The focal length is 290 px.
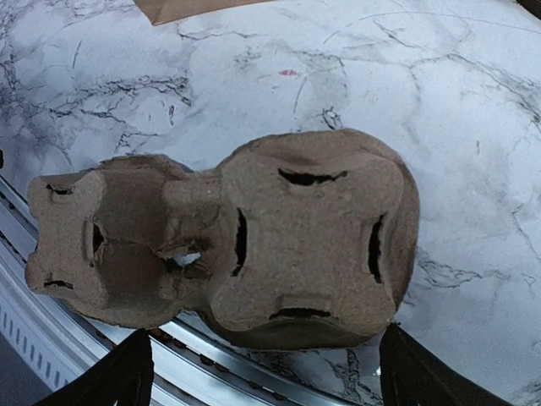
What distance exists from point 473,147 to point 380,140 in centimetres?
5.5

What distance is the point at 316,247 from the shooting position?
8.9 cm

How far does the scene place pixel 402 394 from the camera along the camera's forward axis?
7.6cm

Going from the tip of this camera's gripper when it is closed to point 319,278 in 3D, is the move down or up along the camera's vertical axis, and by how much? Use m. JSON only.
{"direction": "up", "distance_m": 0.028}

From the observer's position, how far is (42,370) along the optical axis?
156 mm

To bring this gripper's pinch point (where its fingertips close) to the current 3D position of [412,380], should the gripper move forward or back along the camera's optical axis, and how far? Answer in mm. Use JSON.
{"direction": "back", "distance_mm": 23}

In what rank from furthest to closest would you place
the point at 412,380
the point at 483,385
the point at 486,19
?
the point at 486,19 → the point at 483,385 → the point at 412,380

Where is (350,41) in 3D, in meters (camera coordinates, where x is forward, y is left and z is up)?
(0.146, -0.050, 0.092)

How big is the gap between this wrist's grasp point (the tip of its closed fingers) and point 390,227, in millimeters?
60

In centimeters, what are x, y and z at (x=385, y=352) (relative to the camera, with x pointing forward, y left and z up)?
(8.9, -4.4, -5.5)

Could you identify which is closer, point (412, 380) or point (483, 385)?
point (412, 380)

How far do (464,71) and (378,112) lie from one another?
0.220 ft

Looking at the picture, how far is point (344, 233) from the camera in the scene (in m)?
0.088

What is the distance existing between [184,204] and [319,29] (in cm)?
12.5

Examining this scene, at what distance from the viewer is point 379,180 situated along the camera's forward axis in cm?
8.8

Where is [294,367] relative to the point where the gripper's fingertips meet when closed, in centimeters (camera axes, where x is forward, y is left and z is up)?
(3.6, -1.4, -3.2)

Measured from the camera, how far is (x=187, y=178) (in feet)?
0.461

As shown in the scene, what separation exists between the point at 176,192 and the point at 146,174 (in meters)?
0.017

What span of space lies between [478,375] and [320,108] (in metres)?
0.172

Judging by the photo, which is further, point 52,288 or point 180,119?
point 180,119

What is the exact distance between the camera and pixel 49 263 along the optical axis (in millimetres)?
109

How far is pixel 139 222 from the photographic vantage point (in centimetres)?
12.0

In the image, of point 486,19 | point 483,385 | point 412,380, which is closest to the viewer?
point 412,380

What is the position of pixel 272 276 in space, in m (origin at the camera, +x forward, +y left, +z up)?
(0.089, -0.003, -0.024)

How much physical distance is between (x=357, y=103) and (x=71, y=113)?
0.192m

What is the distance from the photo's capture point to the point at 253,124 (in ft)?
0.487

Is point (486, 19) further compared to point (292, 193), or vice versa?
point (486, 19)
